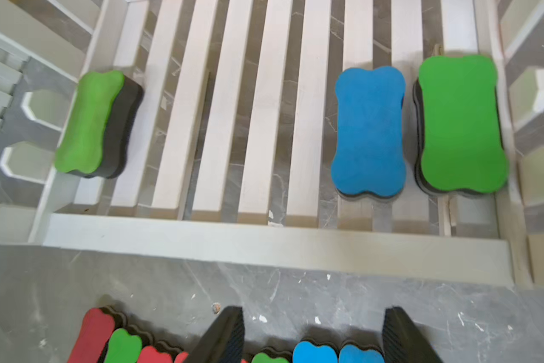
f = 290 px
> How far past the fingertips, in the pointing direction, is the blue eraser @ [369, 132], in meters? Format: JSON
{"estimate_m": 0.085}
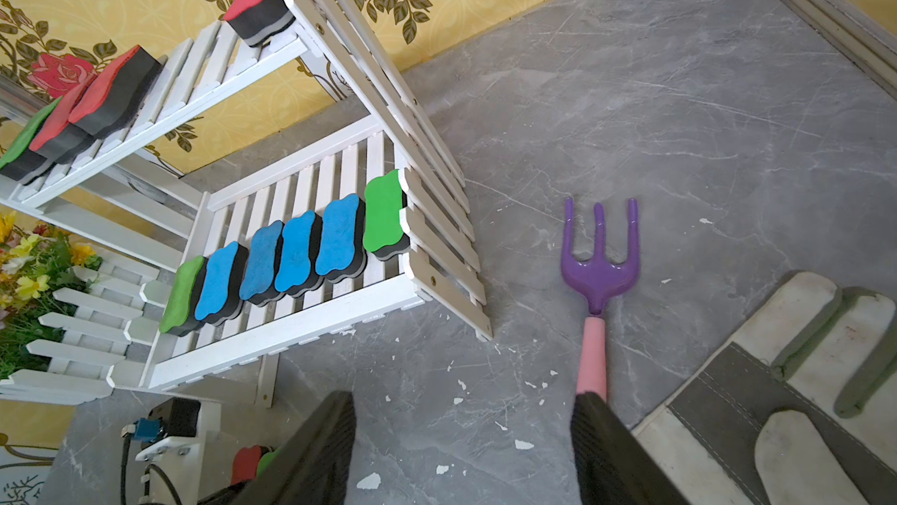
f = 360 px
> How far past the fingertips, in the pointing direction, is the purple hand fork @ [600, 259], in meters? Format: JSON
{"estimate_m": 0.234}
